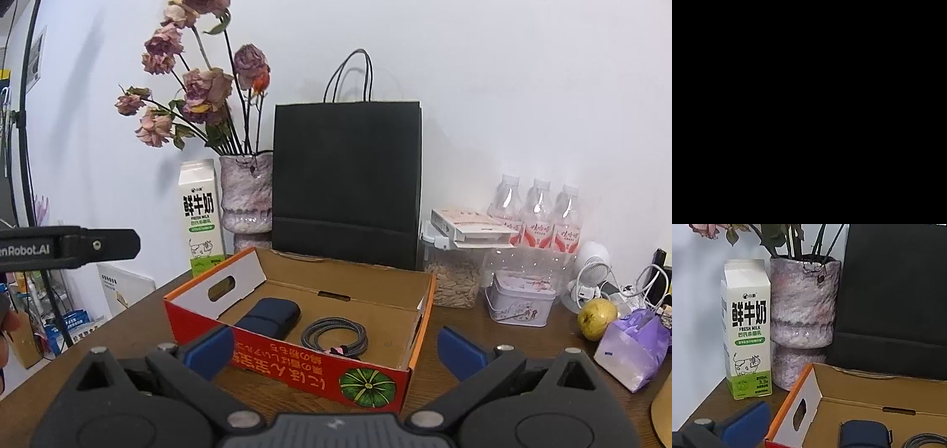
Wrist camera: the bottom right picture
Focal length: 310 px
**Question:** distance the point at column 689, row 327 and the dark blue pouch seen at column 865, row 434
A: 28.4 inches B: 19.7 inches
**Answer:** B

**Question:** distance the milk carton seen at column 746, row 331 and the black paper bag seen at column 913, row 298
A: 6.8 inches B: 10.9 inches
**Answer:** B

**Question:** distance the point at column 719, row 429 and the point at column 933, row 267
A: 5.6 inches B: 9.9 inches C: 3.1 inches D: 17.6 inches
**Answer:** D

